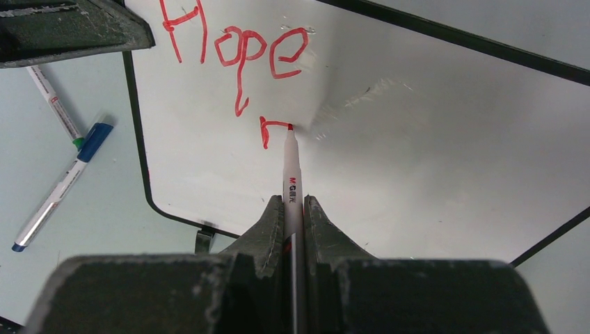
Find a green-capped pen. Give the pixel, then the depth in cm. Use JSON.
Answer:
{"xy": [56, 104], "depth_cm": 28.9}

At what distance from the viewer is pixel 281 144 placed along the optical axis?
199 millimetres

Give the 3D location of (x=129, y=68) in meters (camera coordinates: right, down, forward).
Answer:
(-0.102, -0.061, 0.181)

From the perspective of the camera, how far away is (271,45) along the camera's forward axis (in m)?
0.157

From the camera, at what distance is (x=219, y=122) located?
0.195 meters

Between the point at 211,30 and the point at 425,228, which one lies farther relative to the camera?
the point at 425,228

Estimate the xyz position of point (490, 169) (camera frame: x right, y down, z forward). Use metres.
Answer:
(0.118, 0.001, 0.181)

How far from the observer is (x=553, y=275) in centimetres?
30.6

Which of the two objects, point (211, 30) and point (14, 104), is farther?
point (14, 104)

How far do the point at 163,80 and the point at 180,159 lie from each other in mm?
63

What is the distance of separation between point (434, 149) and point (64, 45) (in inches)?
8.49

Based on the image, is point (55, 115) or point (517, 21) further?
point (517, 21)

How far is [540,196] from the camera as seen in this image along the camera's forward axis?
0.607ft

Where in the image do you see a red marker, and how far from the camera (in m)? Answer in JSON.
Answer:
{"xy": [292, 175], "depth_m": 0.149}

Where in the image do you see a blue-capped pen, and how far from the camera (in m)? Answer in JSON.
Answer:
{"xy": [65, 188], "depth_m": 0.282}

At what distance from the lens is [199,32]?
16.0 centimetres

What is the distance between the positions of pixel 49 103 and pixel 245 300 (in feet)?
1.156

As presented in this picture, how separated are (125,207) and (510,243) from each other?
0.331 m

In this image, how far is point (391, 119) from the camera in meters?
0.172

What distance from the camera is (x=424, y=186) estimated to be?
7.83 inches
